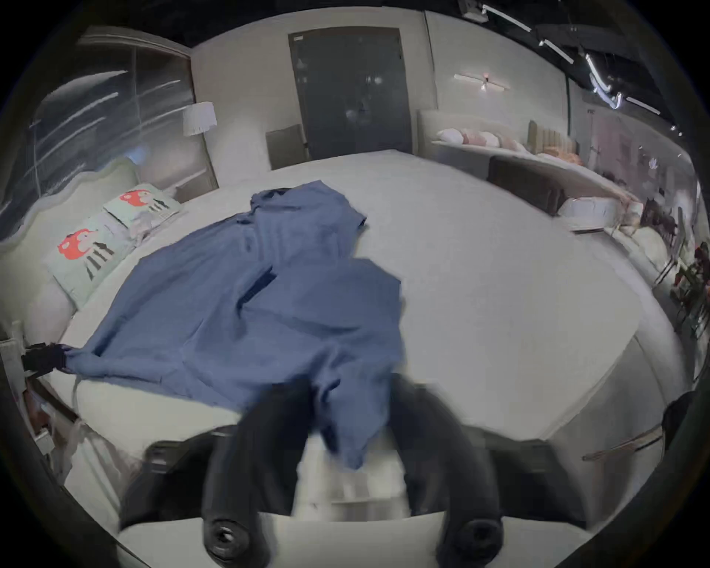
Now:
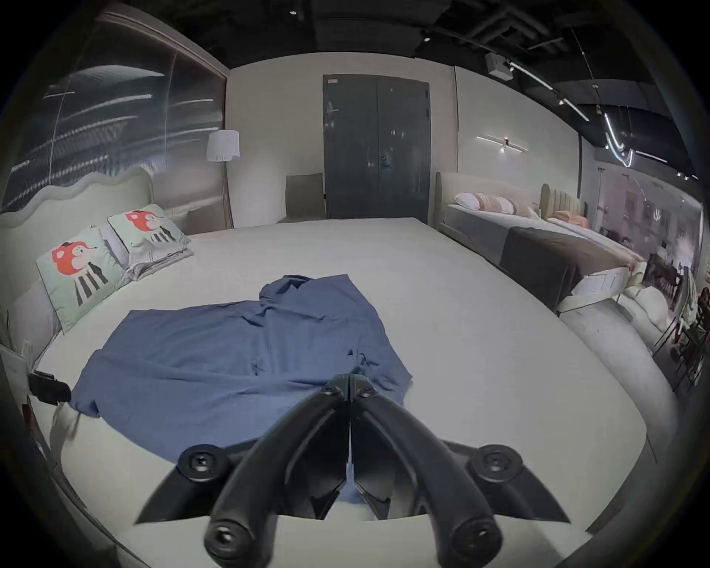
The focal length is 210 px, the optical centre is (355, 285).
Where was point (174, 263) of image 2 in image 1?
[172, 223]
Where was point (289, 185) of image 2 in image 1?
[270, 141]
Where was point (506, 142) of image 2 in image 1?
[486, 80]
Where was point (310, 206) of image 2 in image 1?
[293, 157]
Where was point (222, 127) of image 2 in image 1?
[194, 102]
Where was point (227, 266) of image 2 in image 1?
[221, 206]
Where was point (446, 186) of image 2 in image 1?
[427, 123]
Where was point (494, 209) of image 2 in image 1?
[479, 142]
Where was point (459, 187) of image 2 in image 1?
[442, 124]
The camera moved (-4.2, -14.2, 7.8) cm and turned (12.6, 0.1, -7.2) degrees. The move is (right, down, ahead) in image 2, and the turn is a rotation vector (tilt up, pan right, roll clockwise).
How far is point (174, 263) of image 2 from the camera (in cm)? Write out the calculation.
Same point in image 1: (172, 223)
Lens distortion: too large to triangulate
Depth by eye ≈ 68.1 cm
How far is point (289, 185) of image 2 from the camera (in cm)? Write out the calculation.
Same point in image 1: (270, 141)
Lens distortion: too large to triangulate
Depth by eye ≈ 184.5 cm
